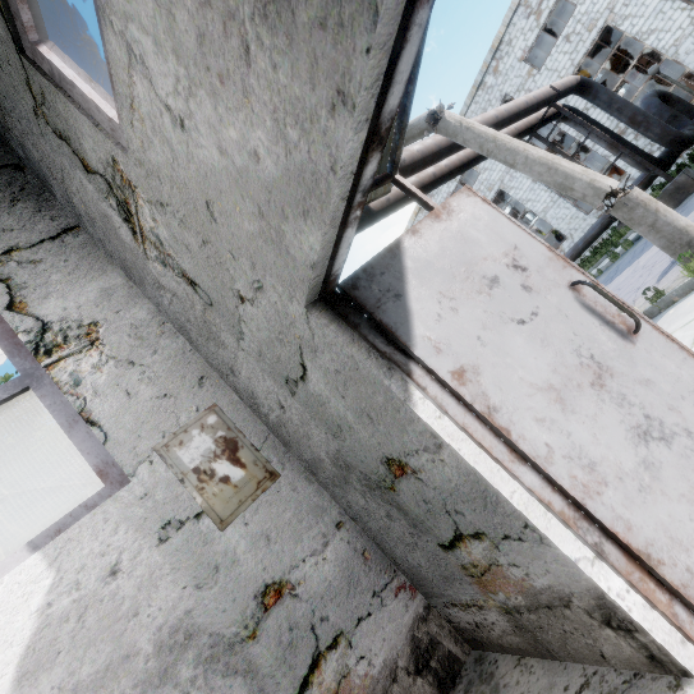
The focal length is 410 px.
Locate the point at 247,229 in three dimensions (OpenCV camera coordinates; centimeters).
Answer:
(-50, -60, 205)

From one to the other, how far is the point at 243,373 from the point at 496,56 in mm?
25361

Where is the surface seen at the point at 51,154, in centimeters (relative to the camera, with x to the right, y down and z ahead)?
(-259, -170, 356)

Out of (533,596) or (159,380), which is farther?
(159,380)

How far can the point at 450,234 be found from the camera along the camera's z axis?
7.76 ft

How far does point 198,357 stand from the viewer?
12.3 ft

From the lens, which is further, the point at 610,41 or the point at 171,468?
the point at 610,41

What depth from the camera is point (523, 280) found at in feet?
7.49

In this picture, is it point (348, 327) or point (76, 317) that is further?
point (76, 317)

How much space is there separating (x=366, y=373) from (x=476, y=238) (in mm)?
1082

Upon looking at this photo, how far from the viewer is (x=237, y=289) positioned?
2503 millimetres

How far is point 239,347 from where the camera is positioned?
299cm

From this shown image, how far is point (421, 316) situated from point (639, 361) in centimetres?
120

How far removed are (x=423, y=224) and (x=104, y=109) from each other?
2123 millimetres

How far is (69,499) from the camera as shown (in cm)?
914

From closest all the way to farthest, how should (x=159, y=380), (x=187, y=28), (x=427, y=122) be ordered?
(x=187, y=28), (x=159, y=380), (x=427, y=122)

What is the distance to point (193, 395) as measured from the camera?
357 cm

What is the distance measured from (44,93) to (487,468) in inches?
152

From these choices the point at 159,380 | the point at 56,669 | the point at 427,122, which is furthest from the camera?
the point at 427,122

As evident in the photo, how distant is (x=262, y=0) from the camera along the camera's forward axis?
1.25m

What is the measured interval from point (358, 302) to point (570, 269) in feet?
4.30

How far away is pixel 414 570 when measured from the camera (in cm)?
301

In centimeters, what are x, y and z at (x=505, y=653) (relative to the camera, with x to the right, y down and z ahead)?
(102, 196, 271)
